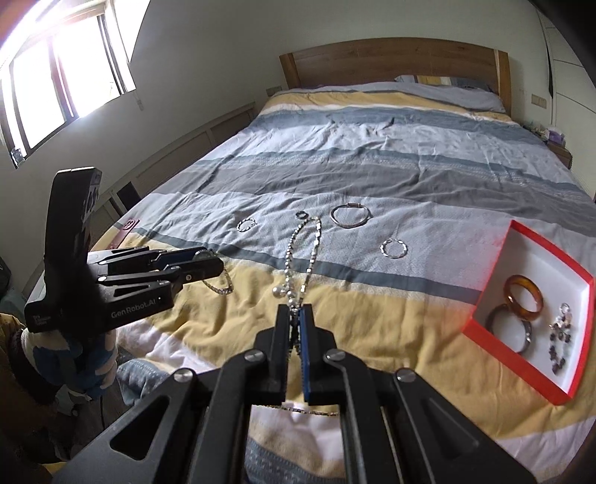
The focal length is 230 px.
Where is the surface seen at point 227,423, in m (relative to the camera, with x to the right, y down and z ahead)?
(-0.018, 0.047, 0.047)

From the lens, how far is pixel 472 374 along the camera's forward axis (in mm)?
167

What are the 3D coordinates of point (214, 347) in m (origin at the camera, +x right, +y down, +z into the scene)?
(-0.101, 0.121, 0.258)

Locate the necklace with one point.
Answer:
(303, 252)

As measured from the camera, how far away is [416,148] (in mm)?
559

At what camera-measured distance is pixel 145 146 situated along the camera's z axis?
1.17 metres

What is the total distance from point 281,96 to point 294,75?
42.8cm

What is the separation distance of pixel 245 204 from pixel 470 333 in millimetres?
493

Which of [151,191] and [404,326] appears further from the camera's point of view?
[151,191]

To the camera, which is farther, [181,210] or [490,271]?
[181,210]

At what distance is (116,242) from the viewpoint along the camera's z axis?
60.6 cm

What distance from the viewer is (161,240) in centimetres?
50.6

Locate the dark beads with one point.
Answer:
(558,342)

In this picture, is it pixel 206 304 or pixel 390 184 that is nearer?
pixel 206 304

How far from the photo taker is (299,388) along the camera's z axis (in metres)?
0.21

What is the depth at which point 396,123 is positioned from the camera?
2.506 ft

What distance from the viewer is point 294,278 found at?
1.071 ft

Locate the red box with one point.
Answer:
(521, 297)

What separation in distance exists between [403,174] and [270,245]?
1.132 ft

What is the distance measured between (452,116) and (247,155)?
38.79 inches
